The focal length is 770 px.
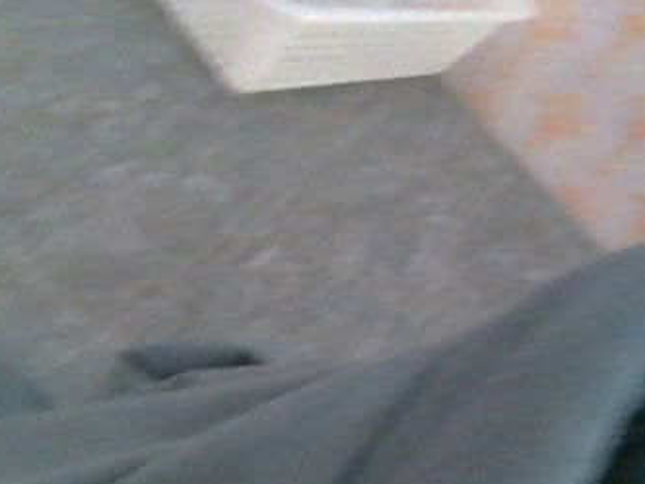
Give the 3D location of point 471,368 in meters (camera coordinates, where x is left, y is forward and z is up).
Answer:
(-0.024, 0.120, -0.020)

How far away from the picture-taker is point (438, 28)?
63.7 cm

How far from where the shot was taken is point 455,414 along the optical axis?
0.380ft

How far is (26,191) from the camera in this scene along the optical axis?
0.444 metres

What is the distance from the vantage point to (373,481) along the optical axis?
0.120m

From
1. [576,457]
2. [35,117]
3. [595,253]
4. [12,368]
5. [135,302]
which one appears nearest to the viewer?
[576,457]

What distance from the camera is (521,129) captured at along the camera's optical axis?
807 millimetres

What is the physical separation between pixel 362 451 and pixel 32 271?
1.071 ft

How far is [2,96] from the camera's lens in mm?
485

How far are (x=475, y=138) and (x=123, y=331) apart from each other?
43.6cm

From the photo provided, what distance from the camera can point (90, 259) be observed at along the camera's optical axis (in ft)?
1.421

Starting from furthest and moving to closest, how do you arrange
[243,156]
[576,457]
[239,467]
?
1. [243,156]
2. [239,467]
3. [576,457]

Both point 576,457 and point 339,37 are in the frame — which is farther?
point 339,37

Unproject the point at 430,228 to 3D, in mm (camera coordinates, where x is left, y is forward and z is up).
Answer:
(-85, 609, 10)

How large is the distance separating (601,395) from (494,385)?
0.017 m

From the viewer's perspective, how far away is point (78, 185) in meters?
0.466

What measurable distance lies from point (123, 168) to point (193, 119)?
0.085 metres

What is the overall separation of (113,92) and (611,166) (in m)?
0.481

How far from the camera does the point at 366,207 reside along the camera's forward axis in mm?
587

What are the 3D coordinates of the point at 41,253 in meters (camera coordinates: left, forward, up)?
(0.155, 0.421, -0.007)

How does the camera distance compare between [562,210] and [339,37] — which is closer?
[339,37]

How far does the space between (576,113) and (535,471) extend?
0.720 metres

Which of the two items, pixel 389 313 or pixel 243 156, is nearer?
pixel 389 313
